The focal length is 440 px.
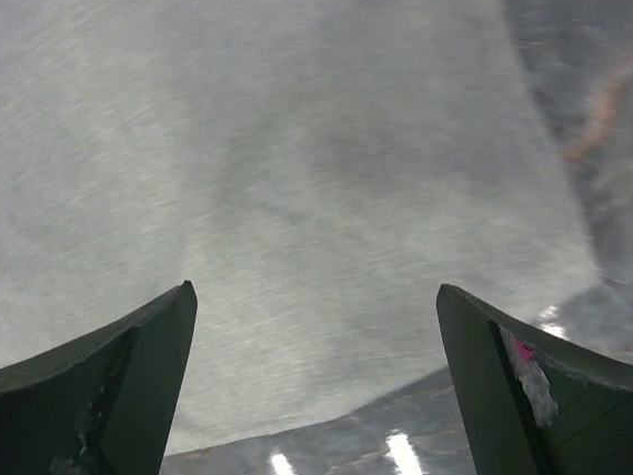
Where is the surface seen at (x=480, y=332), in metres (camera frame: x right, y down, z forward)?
(0.042, 0.024, 0.111)

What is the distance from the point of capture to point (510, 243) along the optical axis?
0.195 metres

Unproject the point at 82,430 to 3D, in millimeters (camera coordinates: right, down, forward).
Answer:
(-44, 36, 81)

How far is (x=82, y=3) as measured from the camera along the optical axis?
0.215m

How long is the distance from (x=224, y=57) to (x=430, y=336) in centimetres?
17.0

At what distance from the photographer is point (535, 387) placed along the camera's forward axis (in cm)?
8.3

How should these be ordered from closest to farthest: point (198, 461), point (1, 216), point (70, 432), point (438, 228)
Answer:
point (70, 432) < point (438, 228) < point (1, 216) < point (198, 461)

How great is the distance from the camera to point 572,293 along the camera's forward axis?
0.637 feet

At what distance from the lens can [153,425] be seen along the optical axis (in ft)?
0.374

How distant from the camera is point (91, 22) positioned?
21.7 centimetres

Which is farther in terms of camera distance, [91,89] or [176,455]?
[176,455]

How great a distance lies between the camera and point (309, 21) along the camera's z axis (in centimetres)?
18.8

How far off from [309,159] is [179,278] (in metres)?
0.107

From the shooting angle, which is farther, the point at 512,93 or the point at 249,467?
the point at 249,467

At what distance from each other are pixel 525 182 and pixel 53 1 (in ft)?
0.806

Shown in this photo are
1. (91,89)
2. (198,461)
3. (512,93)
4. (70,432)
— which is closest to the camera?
(70,432)

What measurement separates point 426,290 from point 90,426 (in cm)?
16.2

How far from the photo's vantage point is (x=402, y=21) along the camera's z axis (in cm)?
17.8

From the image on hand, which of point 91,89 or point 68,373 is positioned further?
point 91,89

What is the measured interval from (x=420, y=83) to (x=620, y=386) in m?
0.148

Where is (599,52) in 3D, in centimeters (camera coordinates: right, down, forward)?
(10.8, -7.1, 16.3)

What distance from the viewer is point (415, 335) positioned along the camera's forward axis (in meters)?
0.222

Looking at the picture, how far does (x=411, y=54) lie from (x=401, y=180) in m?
0.054
